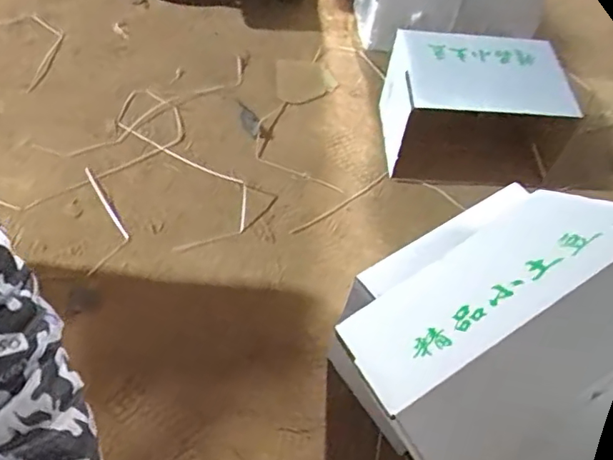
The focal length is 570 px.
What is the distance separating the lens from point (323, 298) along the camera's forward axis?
119.5 cm

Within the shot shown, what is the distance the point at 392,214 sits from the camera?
135.8 cm

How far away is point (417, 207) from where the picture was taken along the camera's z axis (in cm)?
136.1

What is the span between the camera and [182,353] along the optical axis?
1.113m

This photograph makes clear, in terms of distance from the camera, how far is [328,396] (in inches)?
42.71

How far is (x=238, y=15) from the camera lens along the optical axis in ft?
5.598

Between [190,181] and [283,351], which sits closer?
[283,351]

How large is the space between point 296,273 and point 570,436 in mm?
665

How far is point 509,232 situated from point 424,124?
53.3 cm

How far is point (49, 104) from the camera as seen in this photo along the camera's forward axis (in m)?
1.571

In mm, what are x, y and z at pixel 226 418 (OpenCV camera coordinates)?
(-147, 349, 1056)

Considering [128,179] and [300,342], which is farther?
[128,179]

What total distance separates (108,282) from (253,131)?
0.548 metres

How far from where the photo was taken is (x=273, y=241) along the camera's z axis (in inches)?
49.82

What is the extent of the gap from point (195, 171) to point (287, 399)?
598 mm

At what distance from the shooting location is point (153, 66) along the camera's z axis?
5.201 feet

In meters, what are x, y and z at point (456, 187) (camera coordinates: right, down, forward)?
(0.375, -0.106, 1.425)

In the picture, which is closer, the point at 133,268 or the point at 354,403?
the point at 354,403

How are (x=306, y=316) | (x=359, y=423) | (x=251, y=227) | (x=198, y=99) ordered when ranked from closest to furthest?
(x=359, y=423)
(x=306, y=316)
(x=251, y=227)
(x=198, y=99)

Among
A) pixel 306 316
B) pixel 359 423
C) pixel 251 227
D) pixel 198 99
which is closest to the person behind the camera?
pixel 359 423

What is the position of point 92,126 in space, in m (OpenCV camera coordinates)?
(-0.559, -0.270, 1.495)

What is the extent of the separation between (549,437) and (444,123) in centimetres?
80.7

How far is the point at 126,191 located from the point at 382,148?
25.96 inches
